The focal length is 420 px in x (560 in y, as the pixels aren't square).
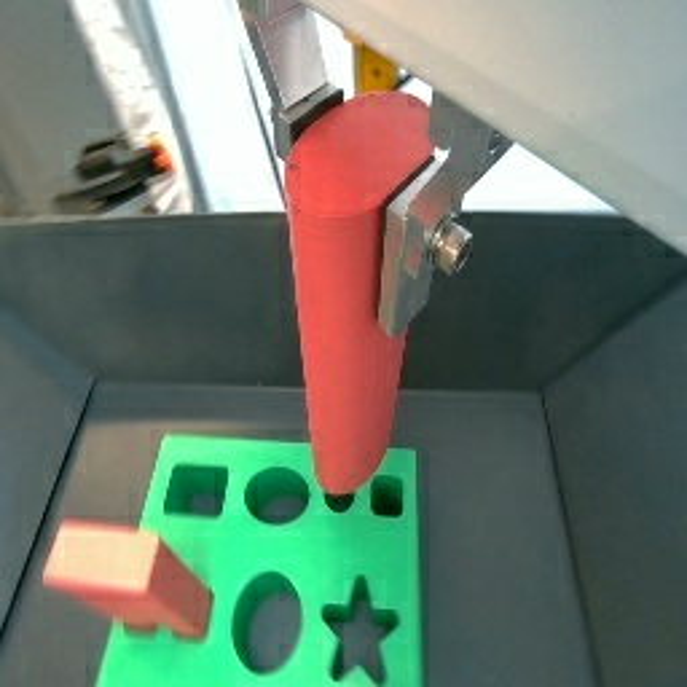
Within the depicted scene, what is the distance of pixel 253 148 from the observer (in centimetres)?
43.2

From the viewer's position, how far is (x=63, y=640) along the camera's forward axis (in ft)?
1.167

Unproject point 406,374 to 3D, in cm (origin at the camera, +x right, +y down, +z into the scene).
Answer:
(7.3, 2.4, 43.5)

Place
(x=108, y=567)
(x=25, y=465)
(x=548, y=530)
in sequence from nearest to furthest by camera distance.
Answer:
(x=108, y=567)
(x=548, y=530)
(x=25, y=465)

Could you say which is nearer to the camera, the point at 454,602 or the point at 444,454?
the point at 454,602

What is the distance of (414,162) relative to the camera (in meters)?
0.124

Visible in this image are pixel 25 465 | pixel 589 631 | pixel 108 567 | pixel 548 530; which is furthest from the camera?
pixel 25 465

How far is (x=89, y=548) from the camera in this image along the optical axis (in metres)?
0.237

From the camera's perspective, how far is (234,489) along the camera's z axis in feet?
1.167

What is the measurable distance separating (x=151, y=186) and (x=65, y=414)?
0.207 m

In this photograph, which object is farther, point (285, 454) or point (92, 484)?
point (92, 484)

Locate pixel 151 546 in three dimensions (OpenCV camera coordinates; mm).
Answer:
(-104, 86, 236)

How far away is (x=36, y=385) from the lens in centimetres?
43.3

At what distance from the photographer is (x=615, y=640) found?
1.026 feet

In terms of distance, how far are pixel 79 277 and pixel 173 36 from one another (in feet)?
0.630

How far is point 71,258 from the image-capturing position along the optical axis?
1.287 feet

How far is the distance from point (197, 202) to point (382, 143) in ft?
1.136

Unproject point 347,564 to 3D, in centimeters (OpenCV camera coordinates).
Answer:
(0.9, 12.8, 32.2)

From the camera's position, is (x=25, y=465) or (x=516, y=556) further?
(x=25, y=465)

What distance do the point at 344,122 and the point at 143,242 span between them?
1.010 feet

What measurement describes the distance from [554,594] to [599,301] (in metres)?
0.194

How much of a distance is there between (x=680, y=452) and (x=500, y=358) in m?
0.148

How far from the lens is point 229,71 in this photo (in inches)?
15.17
